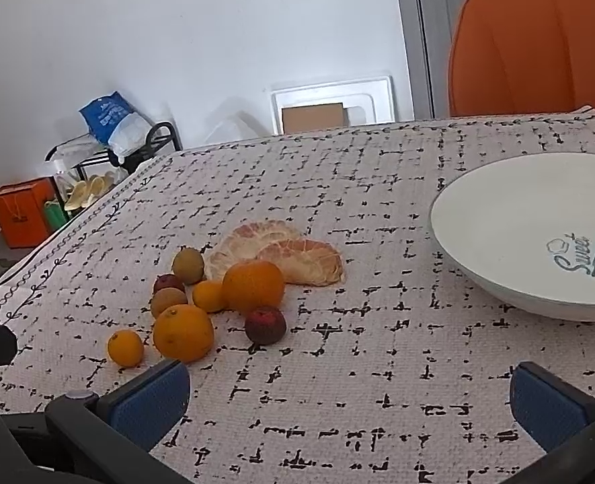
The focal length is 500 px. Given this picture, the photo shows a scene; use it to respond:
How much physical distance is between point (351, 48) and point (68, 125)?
4.647 feet

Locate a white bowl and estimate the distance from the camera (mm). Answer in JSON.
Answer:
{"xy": [508, 197], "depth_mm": 370}

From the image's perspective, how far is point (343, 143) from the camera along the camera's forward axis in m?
0.610

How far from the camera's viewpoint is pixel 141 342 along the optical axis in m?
0.326

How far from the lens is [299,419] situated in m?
0.254

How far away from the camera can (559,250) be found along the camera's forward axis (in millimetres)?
319

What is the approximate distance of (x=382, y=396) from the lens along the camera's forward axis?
0.255 m

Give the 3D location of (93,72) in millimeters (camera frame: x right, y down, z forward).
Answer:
(-952, -769, 2085)

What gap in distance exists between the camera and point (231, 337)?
0.330 metres

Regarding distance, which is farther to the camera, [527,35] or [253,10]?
[253,10]

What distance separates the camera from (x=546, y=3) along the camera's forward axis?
29.81 inches

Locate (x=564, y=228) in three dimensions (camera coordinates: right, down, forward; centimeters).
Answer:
(19.9, -1.0, 33.9)

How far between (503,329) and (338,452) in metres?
0.123

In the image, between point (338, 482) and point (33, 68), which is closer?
point (338, 482)

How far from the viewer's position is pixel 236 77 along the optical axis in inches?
76.50

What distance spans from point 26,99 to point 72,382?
2417mm

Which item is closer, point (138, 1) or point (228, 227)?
point (228, 227)

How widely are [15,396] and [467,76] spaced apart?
29.54 inches
